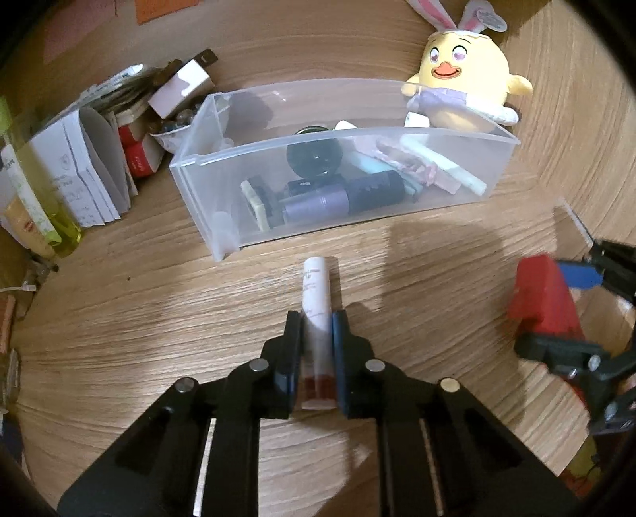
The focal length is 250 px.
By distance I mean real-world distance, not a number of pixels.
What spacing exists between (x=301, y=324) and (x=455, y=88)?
13.00 inches

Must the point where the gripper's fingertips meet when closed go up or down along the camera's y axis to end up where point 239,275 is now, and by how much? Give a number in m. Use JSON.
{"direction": "up", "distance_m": 0.023}

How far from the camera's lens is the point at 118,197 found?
18.9 centimetres

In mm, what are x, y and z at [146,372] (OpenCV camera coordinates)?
(-103, 70, 109)

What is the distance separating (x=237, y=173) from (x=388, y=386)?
0.380 ft

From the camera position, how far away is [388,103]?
0.820 ft

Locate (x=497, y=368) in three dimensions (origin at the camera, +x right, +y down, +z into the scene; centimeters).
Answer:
(10.8, 6.7, 10.5)

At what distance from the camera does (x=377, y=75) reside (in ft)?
1.009

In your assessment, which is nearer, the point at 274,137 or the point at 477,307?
the point at 477,307

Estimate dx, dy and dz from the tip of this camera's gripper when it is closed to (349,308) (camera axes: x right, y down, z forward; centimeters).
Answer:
(1.9, -0.6, 0.7)

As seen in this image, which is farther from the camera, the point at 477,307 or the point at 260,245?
the point at 260,245

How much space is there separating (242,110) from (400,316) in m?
0.243

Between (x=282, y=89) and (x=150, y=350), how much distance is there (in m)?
0.259

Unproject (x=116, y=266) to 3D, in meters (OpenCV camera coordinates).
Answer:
(-0.175, 0.008, 0.160)

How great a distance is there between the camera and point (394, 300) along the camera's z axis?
0.456 ft

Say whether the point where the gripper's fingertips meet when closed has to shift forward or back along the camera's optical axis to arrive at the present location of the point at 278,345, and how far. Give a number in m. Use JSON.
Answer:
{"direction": "back", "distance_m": 0.036}

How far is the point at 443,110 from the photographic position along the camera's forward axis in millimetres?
225

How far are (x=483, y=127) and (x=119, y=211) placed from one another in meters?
0.382

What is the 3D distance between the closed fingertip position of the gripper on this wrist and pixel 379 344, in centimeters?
3.7

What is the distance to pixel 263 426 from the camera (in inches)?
3.79

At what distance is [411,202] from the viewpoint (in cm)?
17.4

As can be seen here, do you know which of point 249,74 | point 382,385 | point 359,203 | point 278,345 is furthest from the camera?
point 249,74

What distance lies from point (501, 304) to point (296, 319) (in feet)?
0.453

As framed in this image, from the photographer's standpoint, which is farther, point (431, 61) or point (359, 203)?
point (431, 61)

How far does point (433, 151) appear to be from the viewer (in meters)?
0.137

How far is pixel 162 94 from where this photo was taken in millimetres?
187

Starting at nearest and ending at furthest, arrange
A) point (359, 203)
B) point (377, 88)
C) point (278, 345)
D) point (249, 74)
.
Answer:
point (278, 345) → point (359, 203) → point (377, 88) → point (249, 74)
